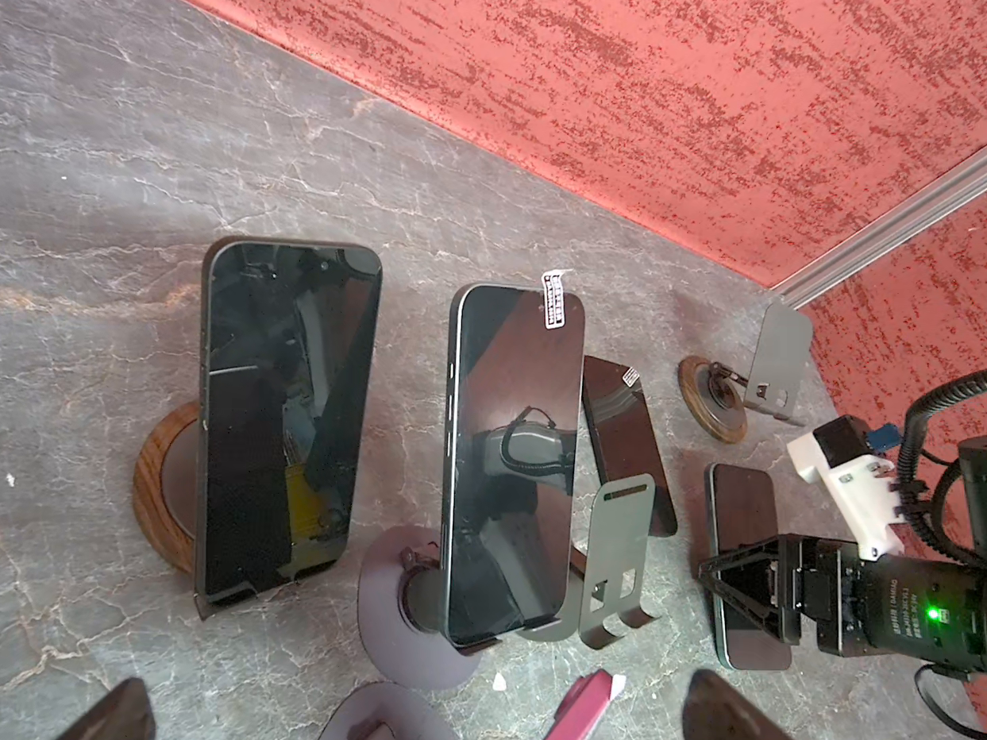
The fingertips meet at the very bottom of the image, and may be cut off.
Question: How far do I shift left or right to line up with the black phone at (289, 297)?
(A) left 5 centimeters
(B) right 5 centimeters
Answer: (A)

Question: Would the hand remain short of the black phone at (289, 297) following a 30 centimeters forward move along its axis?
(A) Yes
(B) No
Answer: (B)

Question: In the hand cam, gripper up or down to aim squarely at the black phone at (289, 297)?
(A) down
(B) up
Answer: (B)

